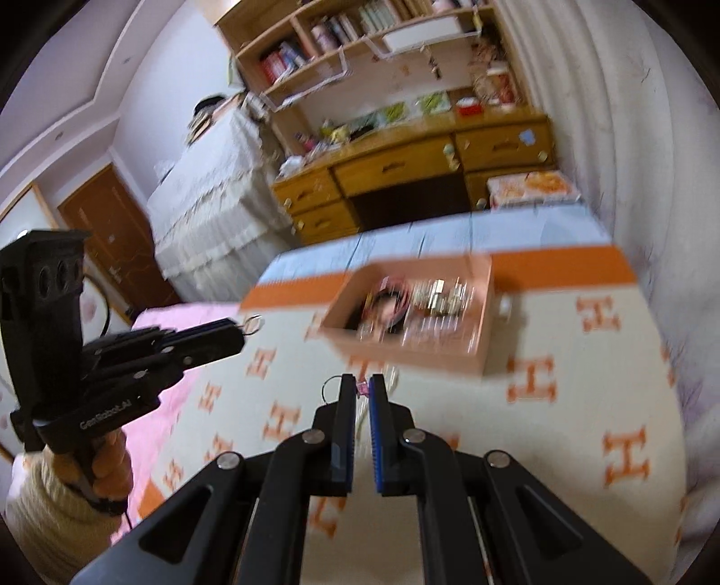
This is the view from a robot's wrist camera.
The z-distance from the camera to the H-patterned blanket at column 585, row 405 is 6.4 inches.
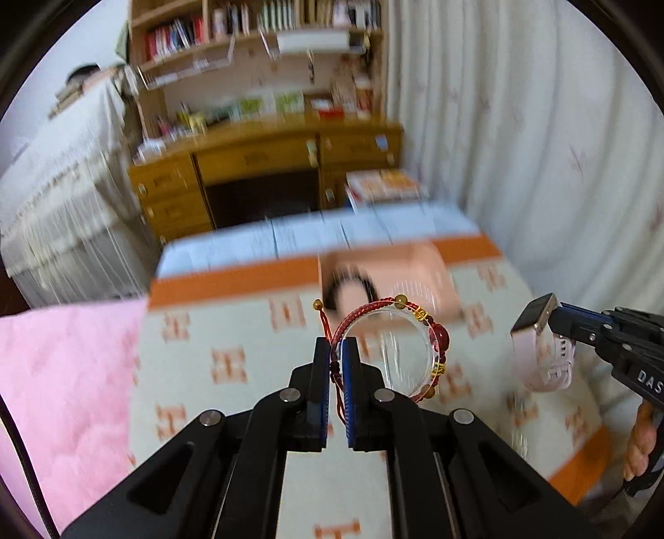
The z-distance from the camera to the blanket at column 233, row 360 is 11.8 inches.
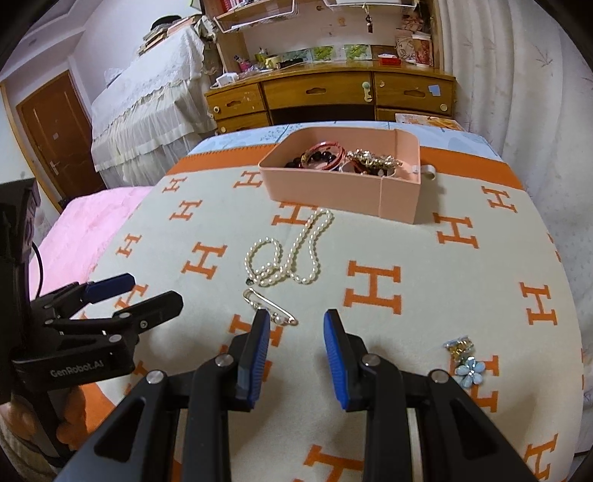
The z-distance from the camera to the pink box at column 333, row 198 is 9.4 inches.
